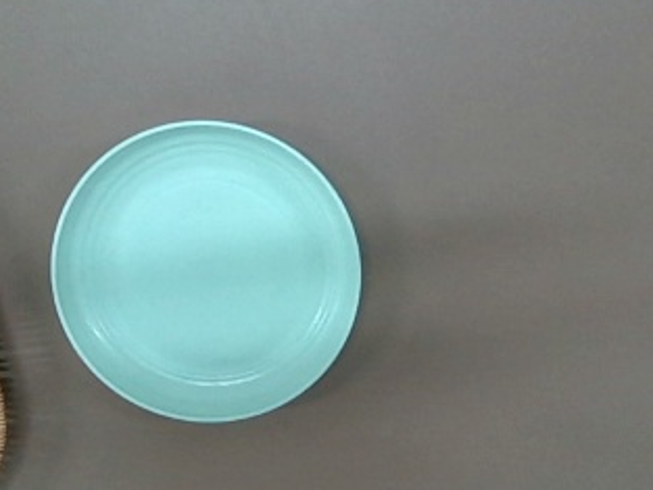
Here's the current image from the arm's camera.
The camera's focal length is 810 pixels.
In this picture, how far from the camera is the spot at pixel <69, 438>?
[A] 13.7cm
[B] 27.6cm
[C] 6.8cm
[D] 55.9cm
D
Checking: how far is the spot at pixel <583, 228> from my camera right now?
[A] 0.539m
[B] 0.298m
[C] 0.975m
A
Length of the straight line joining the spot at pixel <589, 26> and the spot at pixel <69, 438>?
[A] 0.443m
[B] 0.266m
A
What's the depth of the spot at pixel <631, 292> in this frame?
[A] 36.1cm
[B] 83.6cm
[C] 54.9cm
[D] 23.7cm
C
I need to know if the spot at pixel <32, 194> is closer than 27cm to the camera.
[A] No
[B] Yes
A
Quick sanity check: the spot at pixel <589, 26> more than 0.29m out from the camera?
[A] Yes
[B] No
A
